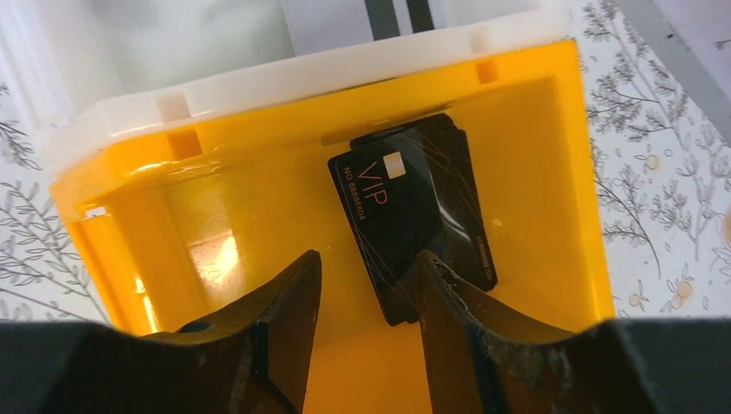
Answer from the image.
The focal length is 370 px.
Can you tell if the spot at (231, 214) is closer to the camera than the spot at (97, 108)? Return a boolean.
Answer:
False
distance camera the spot at (634, 304)
Answer:
9.6 inches.
The spot at (371, 192) is how far from the camera?
Answer:
7.1 inches.
How far from the camera would you say the spot at (265, 294) is?
Answer:
3.8 inches.
